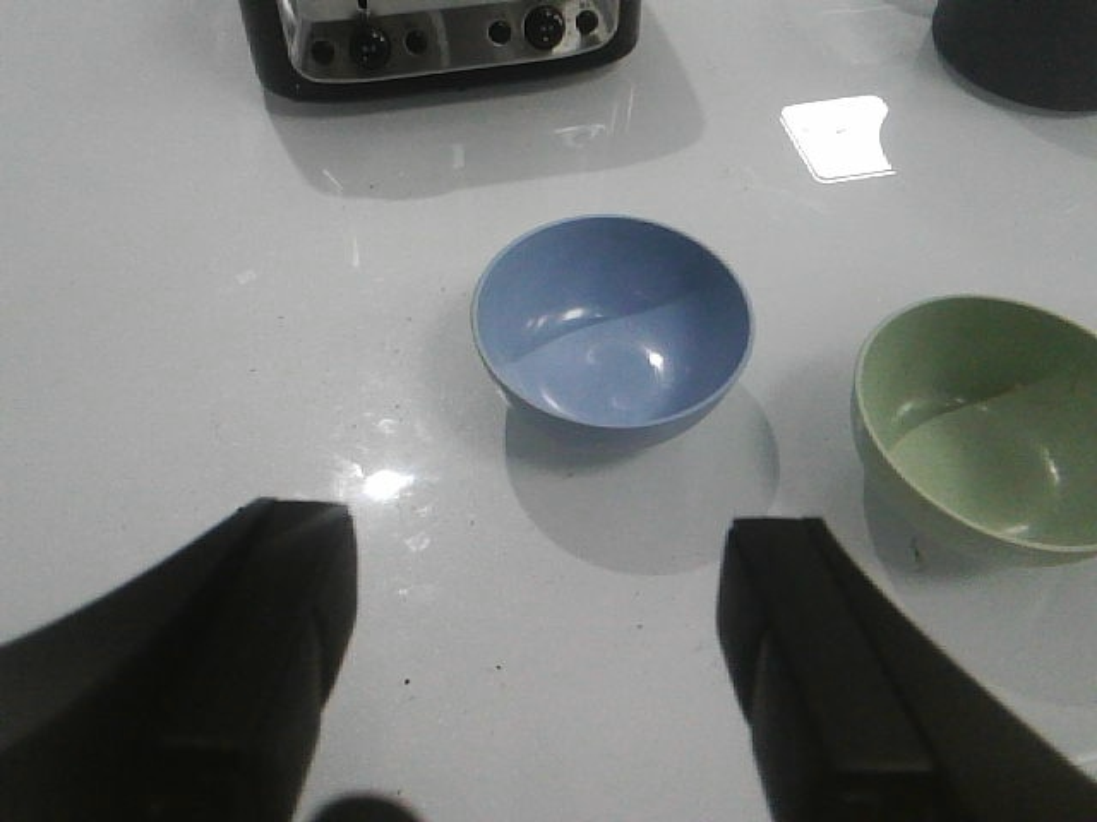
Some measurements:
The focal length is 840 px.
<question>If the arm reached for the image centre instead of the green bowl at pixel column 972, row 386, which way would it be off from the green bowl at pixel column 972, row 386, right or left?</question>
<answer>Left.</answer>
<question>If this photo were mirrored left to right, would the green bowl at pixel column 972, row 386 end up on the left half?</question>
<answer>Yes.</answer>
